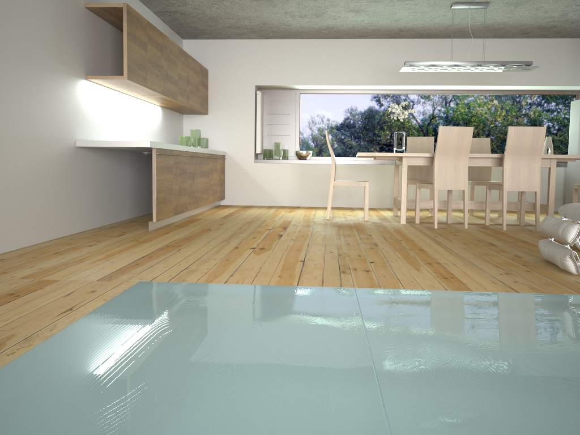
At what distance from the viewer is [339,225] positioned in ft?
16.9

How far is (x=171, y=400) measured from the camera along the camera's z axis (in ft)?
4.25

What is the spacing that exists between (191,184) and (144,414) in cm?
457

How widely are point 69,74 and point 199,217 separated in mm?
2139

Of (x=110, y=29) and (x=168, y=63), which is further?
(x=168, y=63)

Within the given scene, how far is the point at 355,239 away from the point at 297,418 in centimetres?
305

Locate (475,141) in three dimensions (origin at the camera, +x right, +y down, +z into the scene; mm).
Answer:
(2516, -821, 6809)

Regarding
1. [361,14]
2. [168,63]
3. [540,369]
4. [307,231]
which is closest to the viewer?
[540,369]

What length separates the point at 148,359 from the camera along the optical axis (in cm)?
157

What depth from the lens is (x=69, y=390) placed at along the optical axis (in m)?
1.34

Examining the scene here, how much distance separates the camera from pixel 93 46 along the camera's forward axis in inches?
181

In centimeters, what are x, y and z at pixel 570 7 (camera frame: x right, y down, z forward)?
(320, -222, 573)

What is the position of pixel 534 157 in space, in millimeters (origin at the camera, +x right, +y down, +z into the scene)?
(2400, -443, 4920)

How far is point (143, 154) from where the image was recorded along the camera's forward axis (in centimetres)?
592

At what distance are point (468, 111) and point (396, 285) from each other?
5.80m

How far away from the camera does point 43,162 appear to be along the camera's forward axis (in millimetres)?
3812

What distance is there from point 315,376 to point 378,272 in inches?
59.5

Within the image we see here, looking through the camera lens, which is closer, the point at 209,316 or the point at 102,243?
the point at 209,316

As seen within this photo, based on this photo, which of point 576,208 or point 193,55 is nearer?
point 576,208

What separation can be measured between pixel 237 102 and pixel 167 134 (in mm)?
1231

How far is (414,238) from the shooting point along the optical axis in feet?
14.2

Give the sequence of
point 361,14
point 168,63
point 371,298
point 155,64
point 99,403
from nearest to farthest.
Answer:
point 99,403, point 371,298, point 155,64, point 168,63, point 361,14

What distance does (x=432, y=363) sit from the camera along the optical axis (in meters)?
1.56
